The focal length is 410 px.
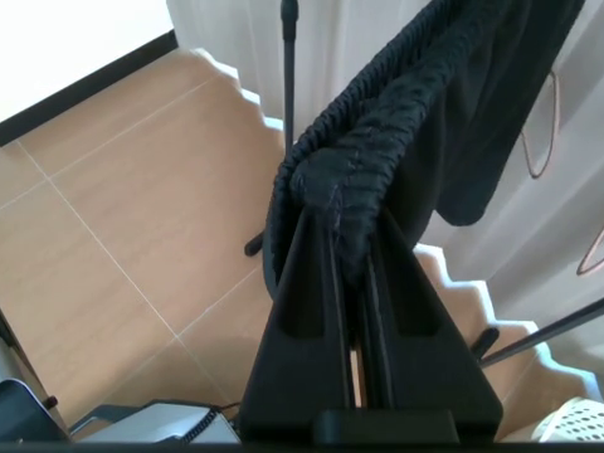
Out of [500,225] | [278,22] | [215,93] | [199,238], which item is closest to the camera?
[500,225]

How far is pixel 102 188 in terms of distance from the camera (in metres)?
1.54

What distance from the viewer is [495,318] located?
4.323 ft

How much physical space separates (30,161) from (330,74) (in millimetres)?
1212

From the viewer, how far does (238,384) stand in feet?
4.03

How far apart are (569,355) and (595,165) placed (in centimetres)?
67.2

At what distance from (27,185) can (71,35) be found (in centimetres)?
57.9

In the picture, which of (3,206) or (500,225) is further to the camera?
(3,206)

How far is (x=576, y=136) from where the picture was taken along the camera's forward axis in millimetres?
745

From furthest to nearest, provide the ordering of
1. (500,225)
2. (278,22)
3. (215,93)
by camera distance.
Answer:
(215,93) > (278,22) > (500,225)

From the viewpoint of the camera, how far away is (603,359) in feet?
3.60

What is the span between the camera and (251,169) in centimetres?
161.0

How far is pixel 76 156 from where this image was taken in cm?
160.9

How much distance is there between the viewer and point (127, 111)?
5.673 ft

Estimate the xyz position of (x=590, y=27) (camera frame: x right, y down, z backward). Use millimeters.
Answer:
(457, -316, -631)

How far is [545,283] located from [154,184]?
4.372 feet

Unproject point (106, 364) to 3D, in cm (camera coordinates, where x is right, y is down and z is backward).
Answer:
(-59.3, 41.7, -124.6)

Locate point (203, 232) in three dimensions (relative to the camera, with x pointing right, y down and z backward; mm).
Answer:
(-353, 20, -1470)

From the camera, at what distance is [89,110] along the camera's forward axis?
5.663 feet

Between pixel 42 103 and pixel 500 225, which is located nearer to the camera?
pixel 500 225

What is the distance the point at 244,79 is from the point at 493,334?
135.0 centimetres

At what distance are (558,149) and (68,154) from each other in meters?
1.65
